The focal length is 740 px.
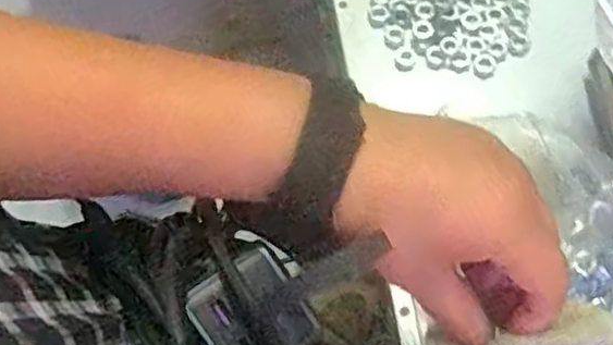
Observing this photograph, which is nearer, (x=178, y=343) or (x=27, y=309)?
(x=27, y=309)

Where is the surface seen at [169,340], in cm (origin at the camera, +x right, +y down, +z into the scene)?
(-5.8, 7.1, 31.9)

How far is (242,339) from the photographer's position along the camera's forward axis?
321 millimetres

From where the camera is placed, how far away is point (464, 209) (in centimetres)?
28.3

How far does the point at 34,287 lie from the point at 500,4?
0.468 m

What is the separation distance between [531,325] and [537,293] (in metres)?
0.017

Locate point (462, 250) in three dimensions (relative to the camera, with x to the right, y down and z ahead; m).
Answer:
(0.063, 0.032, 0.291)

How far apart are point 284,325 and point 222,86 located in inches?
4.20

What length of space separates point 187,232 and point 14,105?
8.8cm

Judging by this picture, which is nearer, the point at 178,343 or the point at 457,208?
the point at 457,208

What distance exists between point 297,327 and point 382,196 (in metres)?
0.076

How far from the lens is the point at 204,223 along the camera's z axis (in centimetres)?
32.9

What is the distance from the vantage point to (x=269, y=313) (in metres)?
0.324

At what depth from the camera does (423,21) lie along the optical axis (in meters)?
0.618

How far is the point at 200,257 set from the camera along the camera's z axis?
32.7 cm

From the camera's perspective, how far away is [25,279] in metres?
0.285

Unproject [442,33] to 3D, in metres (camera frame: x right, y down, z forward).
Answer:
(0.115, -0.117, 0.612)

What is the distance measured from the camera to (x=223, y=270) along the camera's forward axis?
0.327m

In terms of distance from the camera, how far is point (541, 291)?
300 mm

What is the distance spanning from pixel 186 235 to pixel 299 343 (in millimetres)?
68
